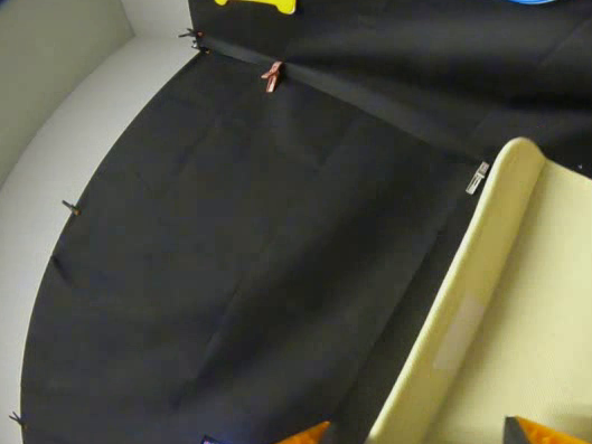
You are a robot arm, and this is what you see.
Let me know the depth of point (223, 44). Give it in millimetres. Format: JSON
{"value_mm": 1248}
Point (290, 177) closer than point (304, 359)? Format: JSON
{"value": false}
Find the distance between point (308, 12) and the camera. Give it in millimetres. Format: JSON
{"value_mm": 887}
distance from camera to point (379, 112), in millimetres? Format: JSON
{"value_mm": 1032}
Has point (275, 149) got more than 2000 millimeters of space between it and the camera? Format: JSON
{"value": false}
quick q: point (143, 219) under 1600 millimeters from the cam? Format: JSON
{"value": true}
